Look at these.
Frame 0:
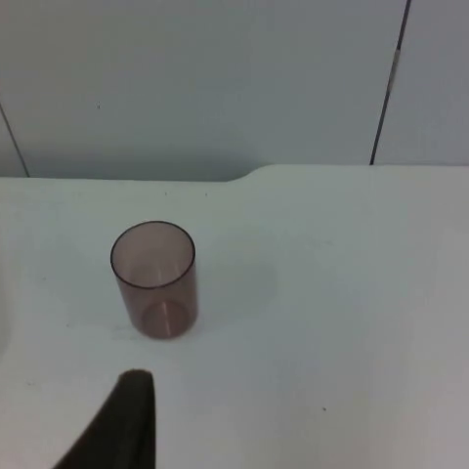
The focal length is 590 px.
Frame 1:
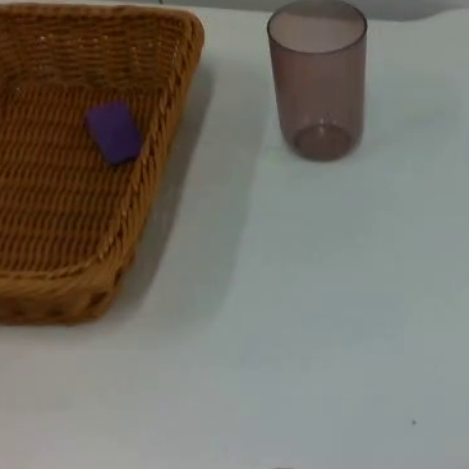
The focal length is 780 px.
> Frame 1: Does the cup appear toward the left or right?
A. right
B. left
A
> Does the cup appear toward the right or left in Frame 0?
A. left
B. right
A
